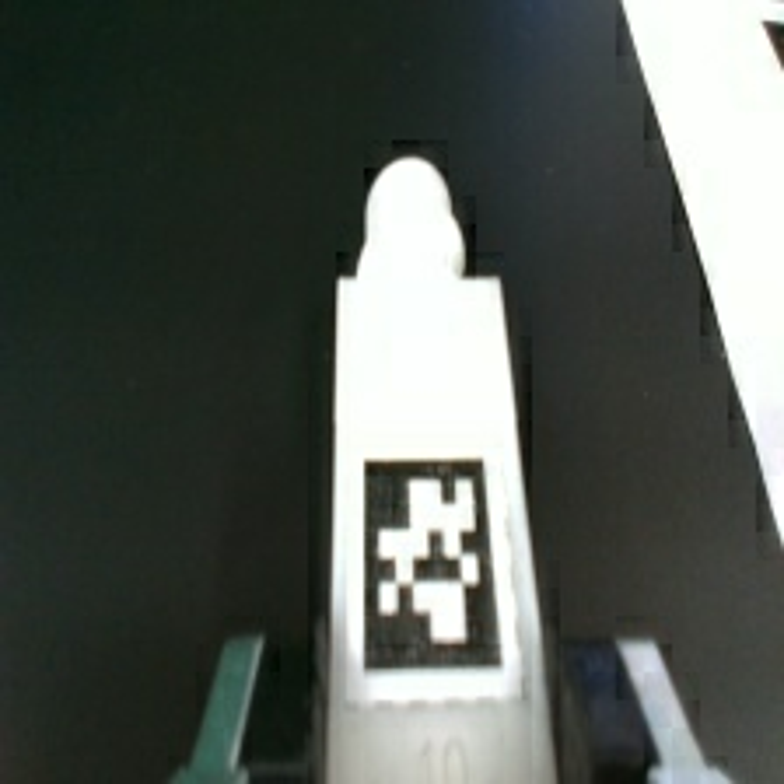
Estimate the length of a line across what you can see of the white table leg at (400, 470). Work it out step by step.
Real size ≈ 3.0 cm
Endpoints: (334, 470), (519, 470)
Apparent size = 519 − 334 = 185 px
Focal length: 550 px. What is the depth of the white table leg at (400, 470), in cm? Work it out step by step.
Distance = focal length × real size ÷ apparent size = 550 × 3.0 ÷ 185 = 8.9 cm
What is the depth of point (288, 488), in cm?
12.2
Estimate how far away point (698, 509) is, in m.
0.127
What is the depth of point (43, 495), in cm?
11.7
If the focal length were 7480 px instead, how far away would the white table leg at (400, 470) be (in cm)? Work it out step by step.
Distance = focal length × real size ÷ apparent size = 7480 × 3.0 ÷ 185 = 121.3 cm
